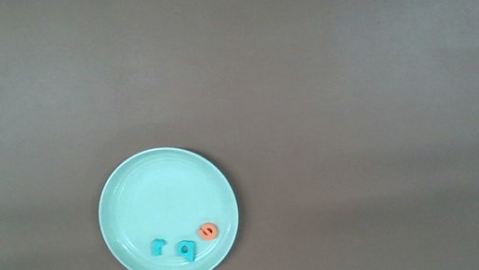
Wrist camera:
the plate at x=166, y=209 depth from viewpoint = 0.529 m
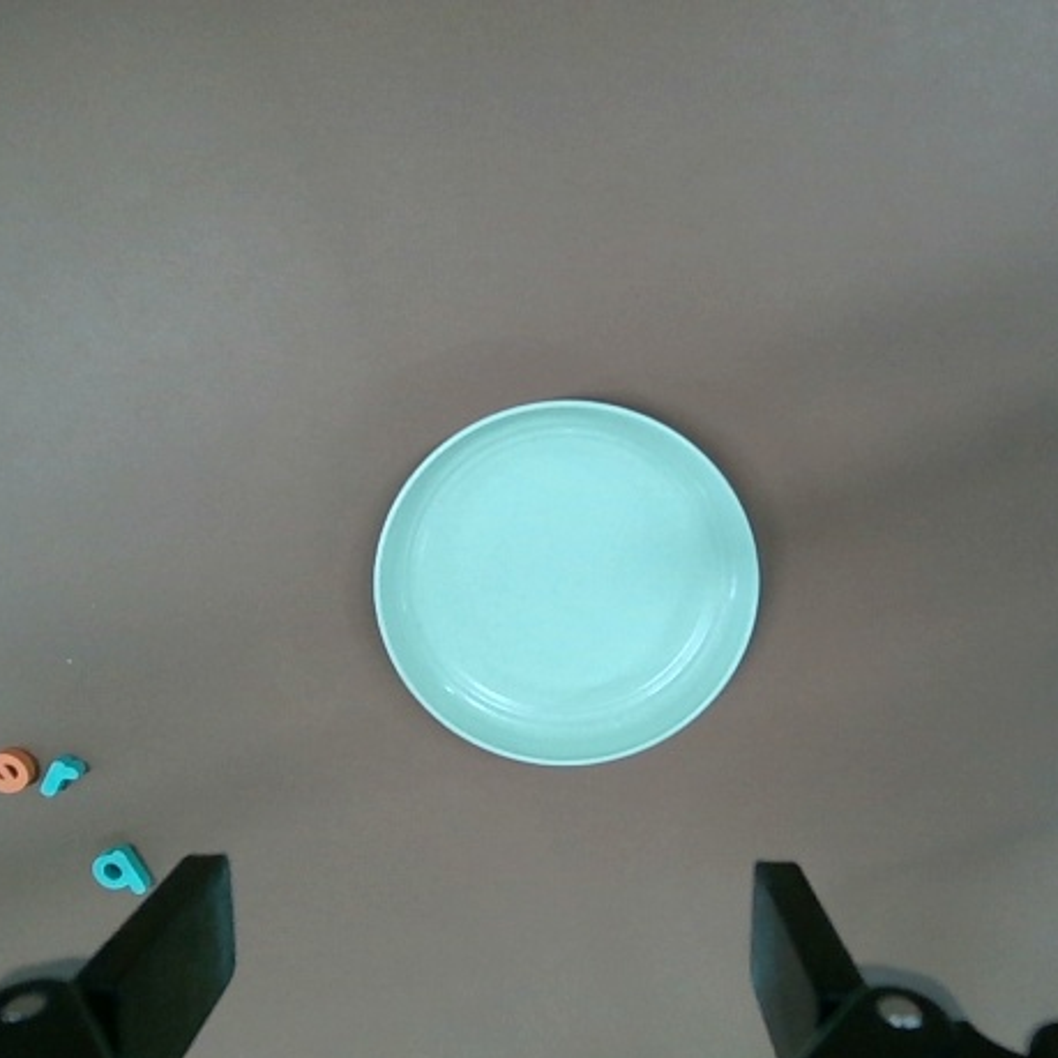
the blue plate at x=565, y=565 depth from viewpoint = 0.478 m
